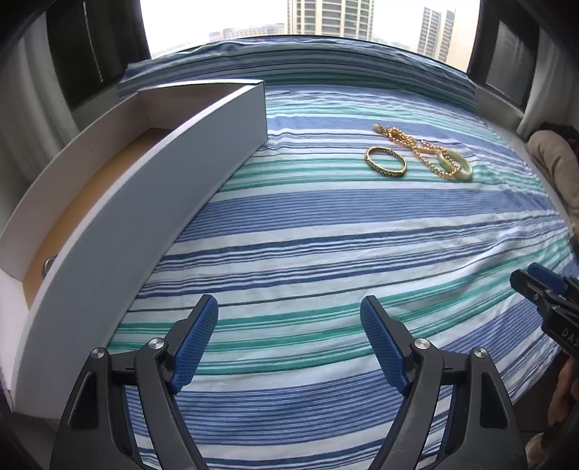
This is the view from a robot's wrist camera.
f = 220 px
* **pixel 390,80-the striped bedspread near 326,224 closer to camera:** The striped bedspread near 326,224.
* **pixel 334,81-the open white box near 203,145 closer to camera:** The open white box near 203,145.
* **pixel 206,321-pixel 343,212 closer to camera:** Pixel 206,321.
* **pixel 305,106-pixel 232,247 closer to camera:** Pixel 232,247.
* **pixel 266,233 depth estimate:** 23.2 cm.
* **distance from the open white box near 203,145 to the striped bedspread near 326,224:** 15.7 cm.
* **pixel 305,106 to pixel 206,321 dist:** 44.9 cm.
